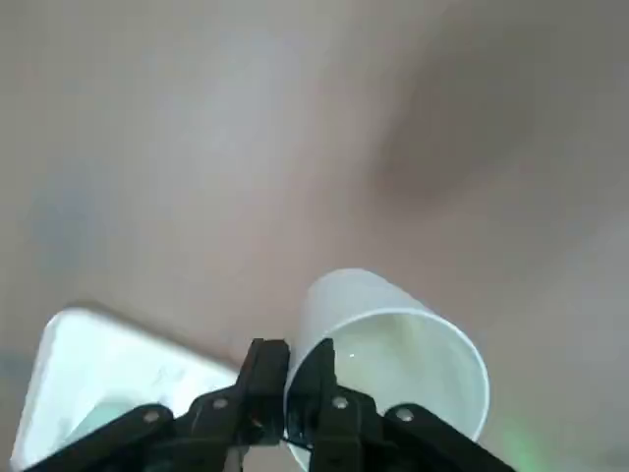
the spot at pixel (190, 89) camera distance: 295 mm
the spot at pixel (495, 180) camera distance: 320 mm
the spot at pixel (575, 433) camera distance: 450 mm
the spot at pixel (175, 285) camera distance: 374 mm
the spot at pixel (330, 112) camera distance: 300 mm
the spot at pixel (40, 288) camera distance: 380 mm
